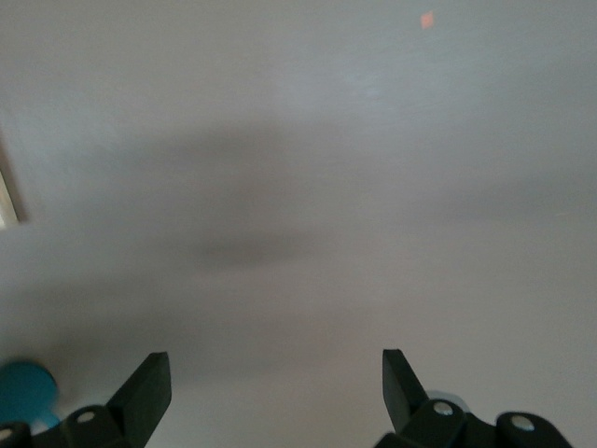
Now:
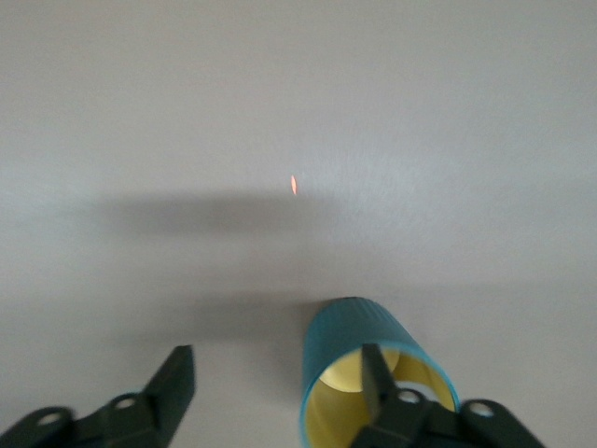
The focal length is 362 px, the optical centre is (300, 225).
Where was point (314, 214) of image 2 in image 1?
[446, 44]
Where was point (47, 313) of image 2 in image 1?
[233, 156]
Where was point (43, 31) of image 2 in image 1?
out of view
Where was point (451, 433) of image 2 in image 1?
on the gripper
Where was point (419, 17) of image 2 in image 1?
out of view
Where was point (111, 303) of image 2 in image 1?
[283, 142]
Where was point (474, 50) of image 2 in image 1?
out of view
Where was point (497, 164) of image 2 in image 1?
out of view
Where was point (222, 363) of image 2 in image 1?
[374, 180]
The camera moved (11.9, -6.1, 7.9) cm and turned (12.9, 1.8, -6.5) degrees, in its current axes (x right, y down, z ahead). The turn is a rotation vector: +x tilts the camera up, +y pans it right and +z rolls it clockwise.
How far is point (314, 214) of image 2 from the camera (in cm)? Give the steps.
Same point in image 1: (446, 44)
Lens distortion: small
Without the rotation = (446, 44) rotated by (-12.9, -1.8, 6.5) degrees = (436, 153)
Parallax in x = 436 - 314 = 122 px
Pixels from centre = 436 - 300 = 136 px
Depth = (focal length * move right - pixels from centre * move ahead) / parallax = (362 * 11.9 - 136 * 7.9) / 122 = (4307.8 - 1074.4) / 122 = 3233.4 / 122 = 26.5 cm
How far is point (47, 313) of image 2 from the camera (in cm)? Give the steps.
Same point in image 1: (233, 156)
Lens distortion: small
Without the rotation = (233, 156) rotated by (-12.9, -1.8, 6.5) degrees = (226, 230)
Parallax in x = 226 - 47 = 179 px
Pixels from centre = 226 - 300 = -74 px
Depth = (focal length * move right - pixels from centre * move ahead) / parallax = (362 * 11.9 - (-74) * 7.9) / 179 = (4307.8 - (-584.6)) / 179 = 4892.4 / 179 = 27.3 cm
